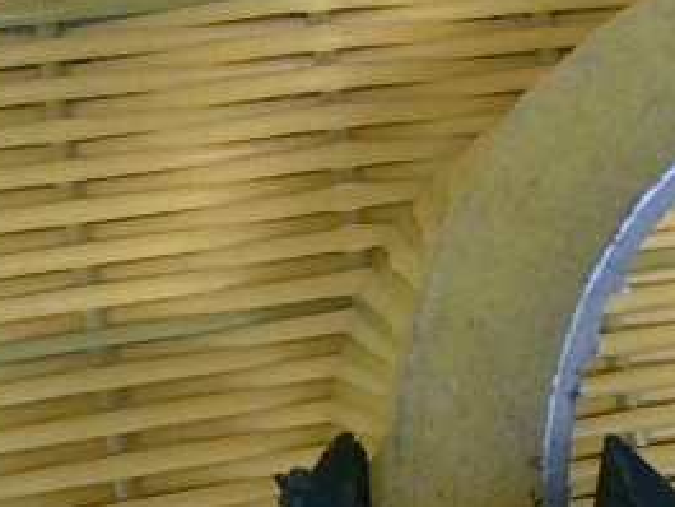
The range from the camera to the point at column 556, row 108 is 4 inches.
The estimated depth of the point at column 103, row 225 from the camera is 5 inches.
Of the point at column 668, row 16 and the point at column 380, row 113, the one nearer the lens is the point at column 668, row 16.
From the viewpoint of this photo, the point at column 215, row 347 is 5 inches away.
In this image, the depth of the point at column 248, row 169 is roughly 6 inches.
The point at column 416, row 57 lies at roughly 6 inches from the camera.
